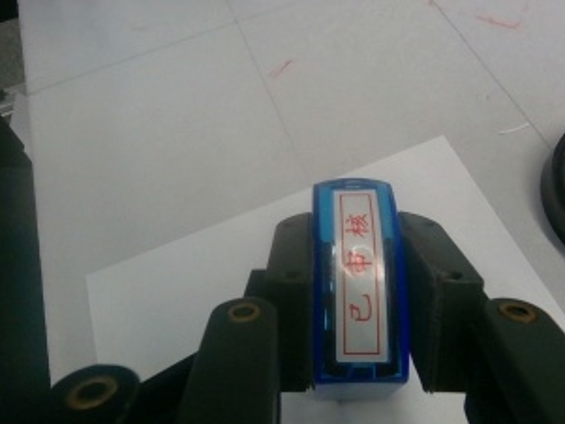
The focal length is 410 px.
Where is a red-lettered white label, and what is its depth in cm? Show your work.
Position in the image: (361, 295)
Endpoints: (359, 192), (362, 361)
Size in pixels = √((362 - 359)² + (361 - 192)²) = 169 px
Real size ≈ 3.8 cm
Distance = focal length · real size / size in pixels = 410 · 3.8 / 169 = 9.2 cm
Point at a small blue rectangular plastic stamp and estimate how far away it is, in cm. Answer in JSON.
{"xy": [361, 349], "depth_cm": 8.4}
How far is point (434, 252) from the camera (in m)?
0.08
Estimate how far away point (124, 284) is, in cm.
14.9
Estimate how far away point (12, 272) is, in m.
0.16
